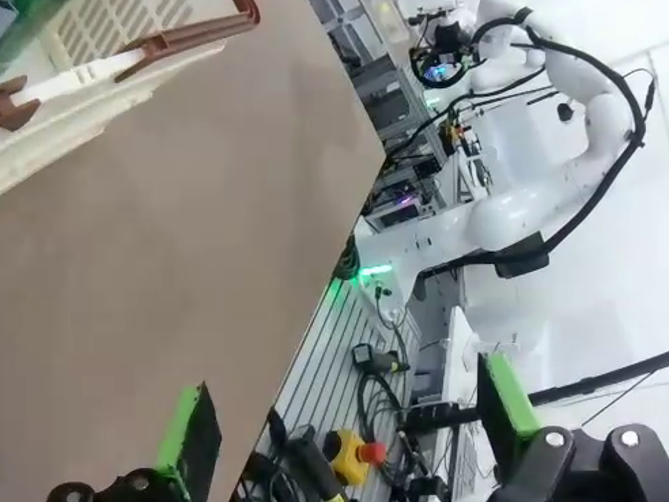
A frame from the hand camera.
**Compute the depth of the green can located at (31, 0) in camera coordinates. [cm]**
27.9 cm

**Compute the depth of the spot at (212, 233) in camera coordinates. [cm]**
59.9 cm

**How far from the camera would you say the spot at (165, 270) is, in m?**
0.501 m

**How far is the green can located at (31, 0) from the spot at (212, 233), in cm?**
36.4 cm

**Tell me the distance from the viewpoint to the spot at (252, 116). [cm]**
78.2 cm

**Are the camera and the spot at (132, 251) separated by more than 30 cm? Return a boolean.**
true

